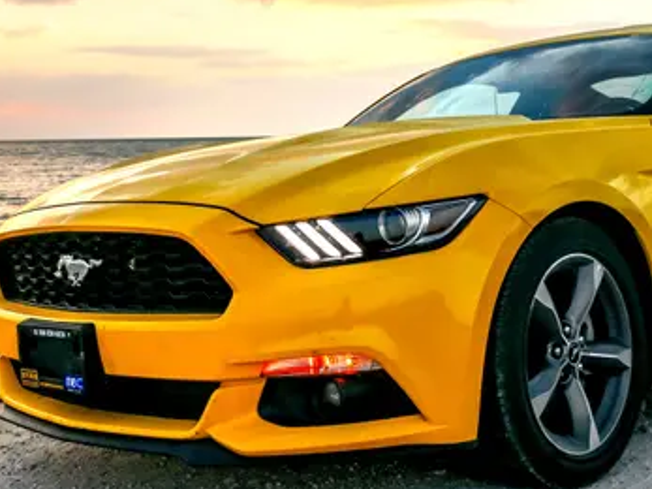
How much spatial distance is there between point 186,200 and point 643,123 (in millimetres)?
1613

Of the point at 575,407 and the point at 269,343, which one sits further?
the point at 575,407

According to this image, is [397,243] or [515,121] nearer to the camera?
[397,243]

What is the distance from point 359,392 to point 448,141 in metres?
0.77

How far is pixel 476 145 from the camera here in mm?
2752

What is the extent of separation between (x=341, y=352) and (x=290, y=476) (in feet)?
2.95

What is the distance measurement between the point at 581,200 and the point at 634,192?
11.9 inches

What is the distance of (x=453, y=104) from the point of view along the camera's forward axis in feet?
13.2

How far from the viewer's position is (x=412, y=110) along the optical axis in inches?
165

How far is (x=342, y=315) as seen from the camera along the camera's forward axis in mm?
2435

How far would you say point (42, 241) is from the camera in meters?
2.93

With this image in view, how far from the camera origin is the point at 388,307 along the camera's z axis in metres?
2.45

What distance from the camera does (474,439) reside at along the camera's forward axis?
261cm

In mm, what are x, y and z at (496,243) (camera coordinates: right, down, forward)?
(453, -3, 2611)

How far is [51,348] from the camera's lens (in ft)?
9.19

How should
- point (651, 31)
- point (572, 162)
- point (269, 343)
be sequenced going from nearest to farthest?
point (269, 343)
point (572, 162)
point (651, 31)

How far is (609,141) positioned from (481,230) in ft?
2.49

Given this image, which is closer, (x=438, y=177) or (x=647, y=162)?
(x=438, y=177)

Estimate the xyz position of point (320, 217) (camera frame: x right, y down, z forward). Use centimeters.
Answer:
(-1, -7, 250)

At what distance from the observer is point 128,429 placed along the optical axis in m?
2.65

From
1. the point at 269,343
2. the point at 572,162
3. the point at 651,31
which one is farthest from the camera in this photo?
the point at 651,31

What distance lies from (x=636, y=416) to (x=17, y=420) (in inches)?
74.6

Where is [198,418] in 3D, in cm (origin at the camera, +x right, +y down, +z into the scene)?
(-33, 45, 259)
